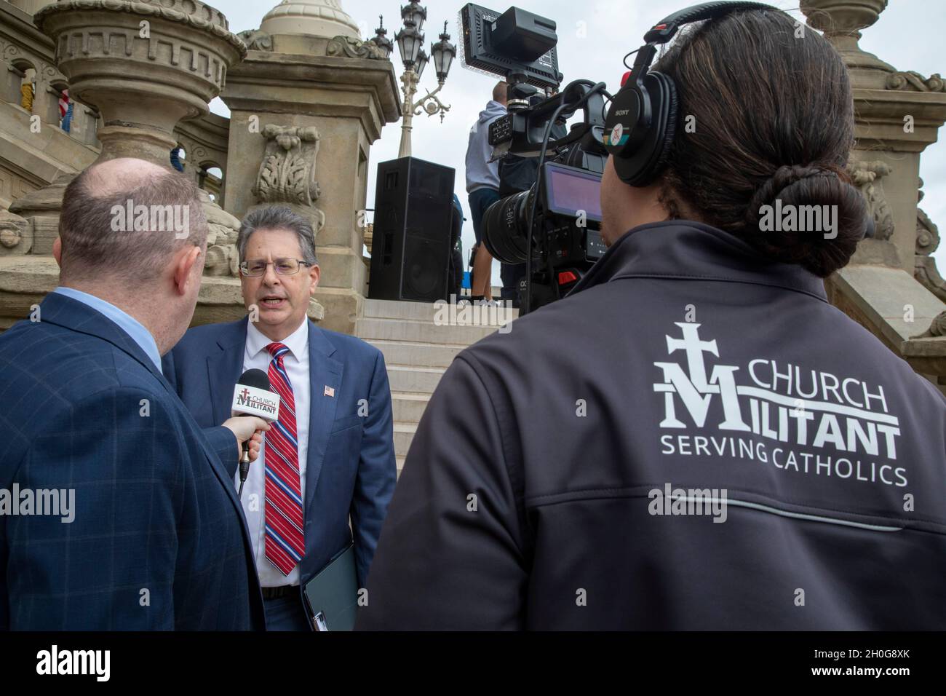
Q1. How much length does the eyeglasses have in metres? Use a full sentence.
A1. The estimate for the length of the eyeglasses is 0.16 meters.

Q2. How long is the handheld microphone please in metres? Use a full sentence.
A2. Judging from the image, the handheld microphone is about 0.23 meters long.

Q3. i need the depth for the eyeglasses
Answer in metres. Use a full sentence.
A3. The image puts the eyeglasses at a depth of 2.90 meters.

